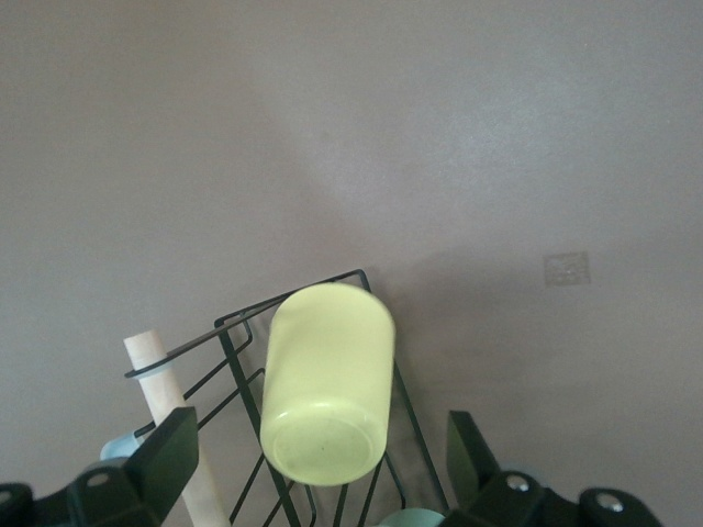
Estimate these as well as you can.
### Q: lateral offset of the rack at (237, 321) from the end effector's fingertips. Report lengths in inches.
left by 3.1

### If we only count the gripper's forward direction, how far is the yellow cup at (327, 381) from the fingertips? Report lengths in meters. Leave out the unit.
0.011

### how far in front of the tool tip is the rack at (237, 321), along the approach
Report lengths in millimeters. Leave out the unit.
170

